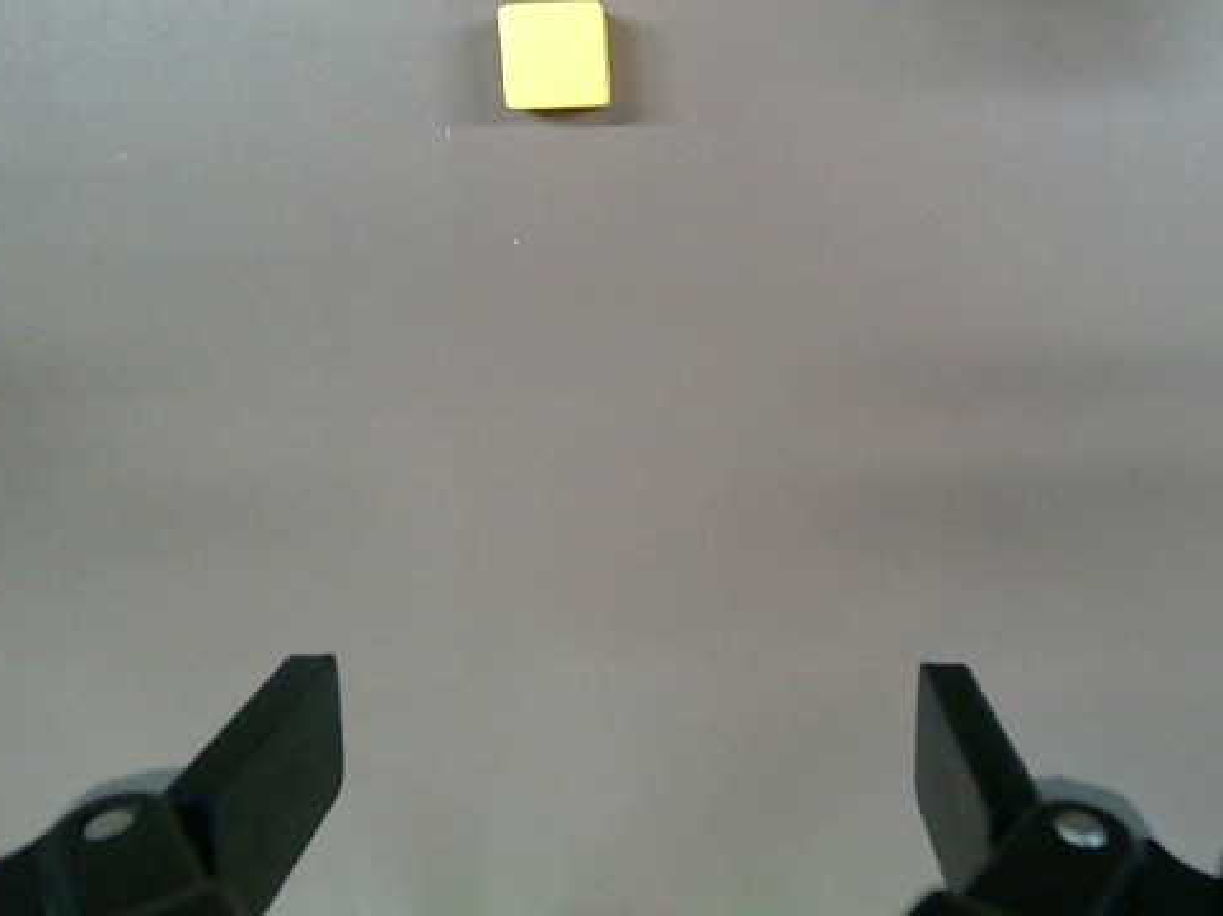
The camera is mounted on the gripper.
What's the camera's distance to the yellow block at (558,54)?
Maybe 46.9cm.
How wide must the gripper open to fit around the yellow block at (558,54)?
About 5.2cm across.
